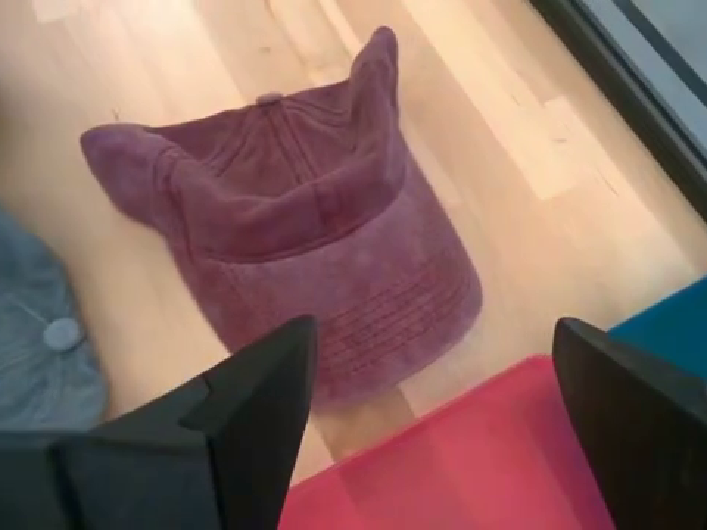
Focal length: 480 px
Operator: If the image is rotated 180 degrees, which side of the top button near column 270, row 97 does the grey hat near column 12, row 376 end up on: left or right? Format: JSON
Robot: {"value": "right"}
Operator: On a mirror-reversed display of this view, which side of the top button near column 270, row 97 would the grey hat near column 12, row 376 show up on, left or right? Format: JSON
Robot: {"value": "right"}
